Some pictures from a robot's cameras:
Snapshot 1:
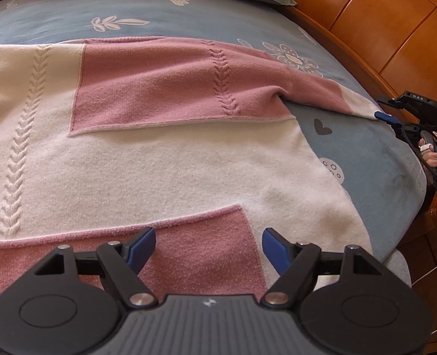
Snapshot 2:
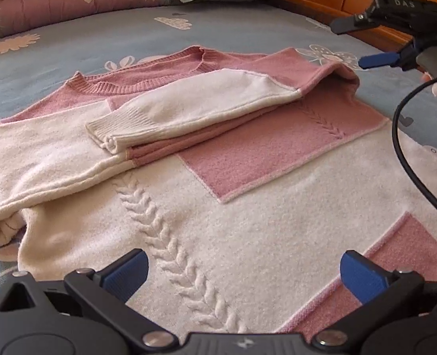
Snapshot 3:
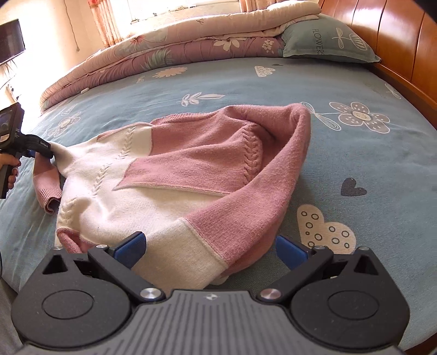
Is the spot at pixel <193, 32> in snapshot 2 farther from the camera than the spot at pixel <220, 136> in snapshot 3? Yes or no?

Yes.

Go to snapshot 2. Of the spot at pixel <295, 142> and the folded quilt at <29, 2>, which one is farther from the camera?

folded quilt at <29, 2>

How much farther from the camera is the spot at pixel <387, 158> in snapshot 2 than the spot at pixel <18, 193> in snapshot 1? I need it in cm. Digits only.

15.8

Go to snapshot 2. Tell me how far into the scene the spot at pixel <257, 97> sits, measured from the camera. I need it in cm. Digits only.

31.1

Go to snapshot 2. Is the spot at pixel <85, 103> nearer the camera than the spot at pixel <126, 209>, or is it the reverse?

spot at pixel <126, 209>

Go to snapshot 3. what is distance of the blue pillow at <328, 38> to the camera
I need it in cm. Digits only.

53.5

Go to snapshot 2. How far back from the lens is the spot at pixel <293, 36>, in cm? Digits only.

64.7

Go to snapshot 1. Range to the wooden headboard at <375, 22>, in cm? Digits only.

49.1

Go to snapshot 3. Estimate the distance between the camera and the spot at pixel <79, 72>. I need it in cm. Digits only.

89.2

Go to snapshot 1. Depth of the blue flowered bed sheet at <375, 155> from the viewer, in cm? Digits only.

36.3

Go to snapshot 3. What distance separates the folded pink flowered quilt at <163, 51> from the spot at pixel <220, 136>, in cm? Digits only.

79.1

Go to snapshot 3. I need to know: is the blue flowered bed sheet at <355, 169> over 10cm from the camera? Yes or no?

Yes.

